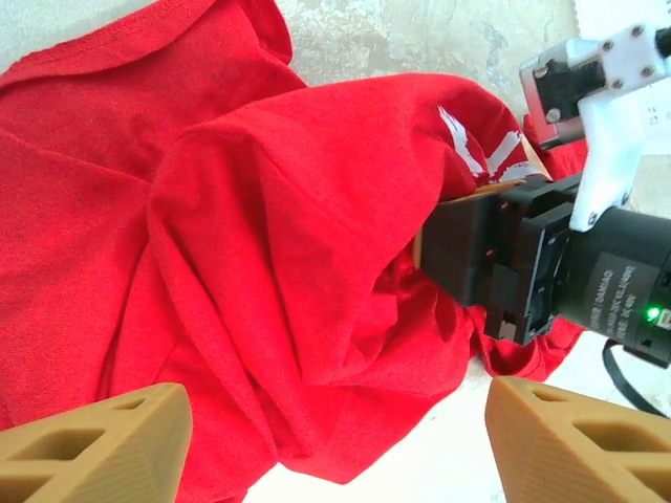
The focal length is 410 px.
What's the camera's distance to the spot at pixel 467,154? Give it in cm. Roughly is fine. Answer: Approximately 25 cm
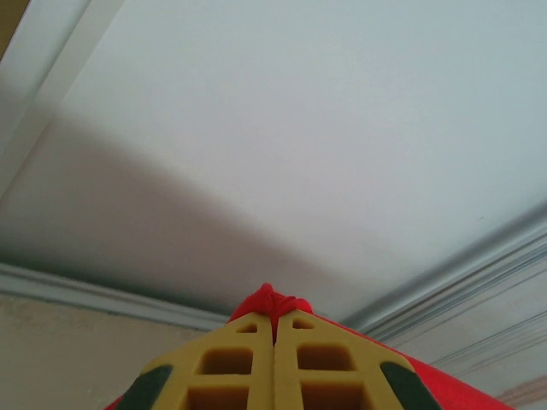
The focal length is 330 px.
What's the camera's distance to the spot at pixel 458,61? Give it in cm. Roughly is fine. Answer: Approximately 47 cm
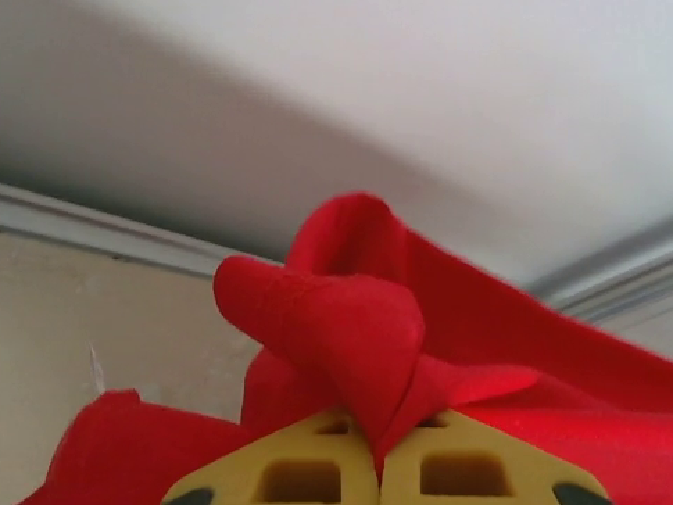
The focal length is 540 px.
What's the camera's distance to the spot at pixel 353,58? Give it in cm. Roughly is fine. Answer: Approximately 46 cm
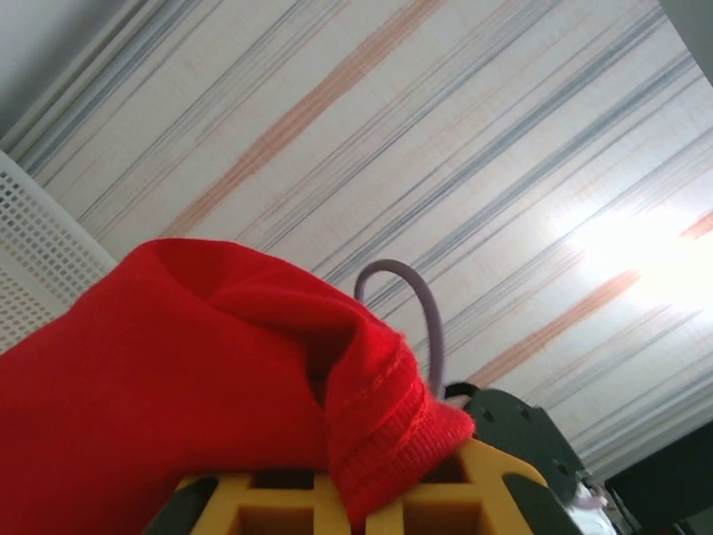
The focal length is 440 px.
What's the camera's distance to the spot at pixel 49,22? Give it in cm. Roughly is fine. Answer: Approximately 61 cm
